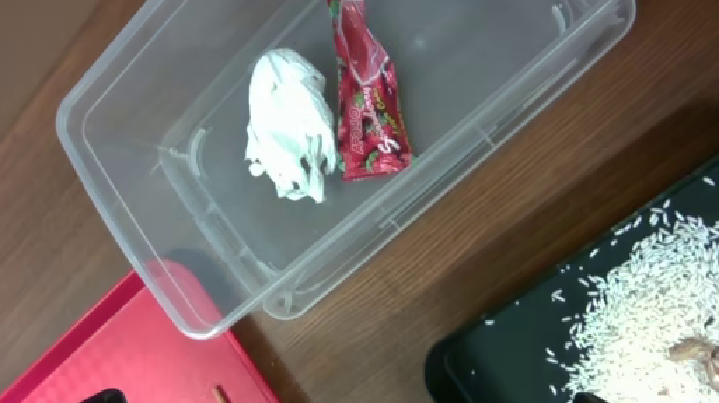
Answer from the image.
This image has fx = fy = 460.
The real-world length of the white tissue at pixel x=290, y=115 comes to approximately 10 centimeters.
The real width of the white tissue at pixel x=290, y=115 is roughly 6 centimeters.
Measured from the camera, the white tissue at pixel x=290, y=115 is 32 centimeters away.
